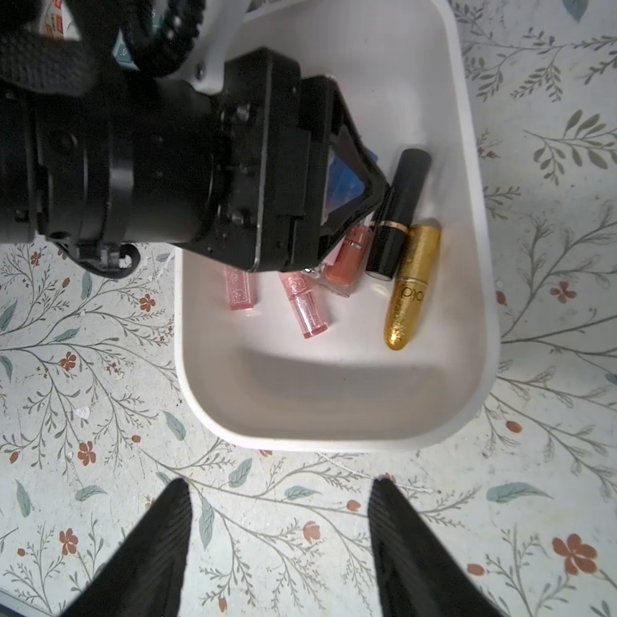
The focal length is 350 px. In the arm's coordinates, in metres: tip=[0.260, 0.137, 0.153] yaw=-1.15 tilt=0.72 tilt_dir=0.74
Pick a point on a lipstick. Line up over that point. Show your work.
Lipstick: pixel (411, 286)
Spot straight below the gripper: (331, 447)
Offset right in the image: about 0.046 m
Offset up in the image: about 0.085 m
Image right, in the arm's axes = (cos(yaw), sin(yaw)) = (cos(-1.15), sin(-1.15)) = (0.408, -0.913)
Image up, in the arm's axes = (-sin(yaw), cos(yaw)) = (0.913, 0.408)
Move = offset right * image right + offset up * image up = 0.046 * (0.408, -0.913) + 0.085 * (0.913, 0.408) = (0.096, -0.007) m
Target = tip + move = (0.260, 0.137) + (0.096, -0.007) = (0.356, 0.130) m
Length of the move = sqrt(0.096^2 + (-0.007)^2) = 0.096 m
Already lined up (within 0.02 m)? 0.096 >= 0.02, so no
